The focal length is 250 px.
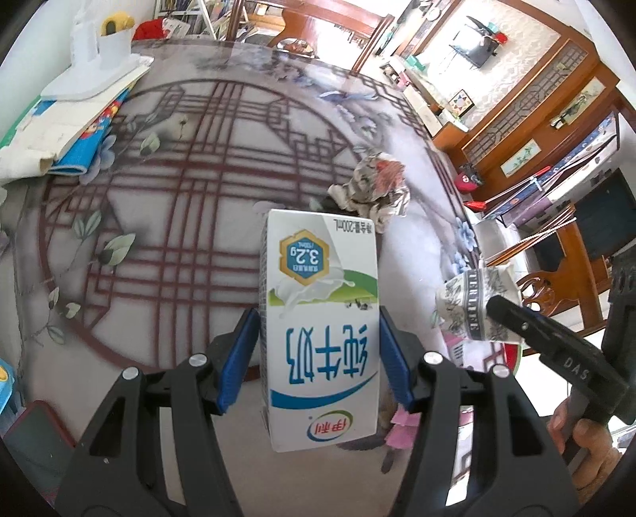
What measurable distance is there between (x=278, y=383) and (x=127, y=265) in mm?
171

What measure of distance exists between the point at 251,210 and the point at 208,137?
120mm

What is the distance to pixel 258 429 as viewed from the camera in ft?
0.496

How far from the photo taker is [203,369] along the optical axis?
70 mm

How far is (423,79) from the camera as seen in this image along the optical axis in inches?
95.82

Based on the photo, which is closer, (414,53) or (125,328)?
(125,328)

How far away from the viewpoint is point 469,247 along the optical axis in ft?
1.186

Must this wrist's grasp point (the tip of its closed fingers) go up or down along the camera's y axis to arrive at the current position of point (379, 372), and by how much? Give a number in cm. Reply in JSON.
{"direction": "down", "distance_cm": 2.1}

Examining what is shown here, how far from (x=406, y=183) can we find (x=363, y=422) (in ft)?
1.135

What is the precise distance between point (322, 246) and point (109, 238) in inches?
7.92

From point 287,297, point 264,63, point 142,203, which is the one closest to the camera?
point 287,297

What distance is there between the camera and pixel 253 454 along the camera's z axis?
0.455ft

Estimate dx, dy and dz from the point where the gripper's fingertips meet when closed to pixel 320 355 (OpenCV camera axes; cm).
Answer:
(0.2, 0.9, -3.7)

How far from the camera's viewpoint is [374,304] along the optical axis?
10.6 cm

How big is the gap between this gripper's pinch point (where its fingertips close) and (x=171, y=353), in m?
0.122

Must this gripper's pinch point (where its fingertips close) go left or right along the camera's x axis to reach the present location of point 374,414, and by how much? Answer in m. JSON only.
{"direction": "right", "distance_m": 0.028}

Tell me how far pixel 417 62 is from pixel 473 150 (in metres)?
1.825

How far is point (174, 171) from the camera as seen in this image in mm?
218

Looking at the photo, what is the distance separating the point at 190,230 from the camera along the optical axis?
202 millimetres

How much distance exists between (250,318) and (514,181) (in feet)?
8.247

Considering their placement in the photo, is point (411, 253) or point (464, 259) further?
point (464, 259)

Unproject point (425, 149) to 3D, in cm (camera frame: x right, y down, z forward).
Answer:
(23.5, -21.4, 45.5)

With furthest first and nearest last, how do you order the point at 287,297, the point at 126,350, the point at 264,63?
the point at 264,63, the point at 126,350, the point at 287,297

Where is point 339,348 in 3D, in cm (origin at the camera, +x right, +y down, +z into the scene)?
(1.0, 4.1, 9.7)

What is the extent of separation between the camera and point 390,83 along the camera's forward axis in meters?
2.818

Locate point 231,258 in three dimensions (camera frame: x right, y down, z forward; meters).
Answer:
(-0.074, 0.007, 0.207)

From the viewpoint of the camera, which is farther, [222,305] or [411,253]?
[411,253]
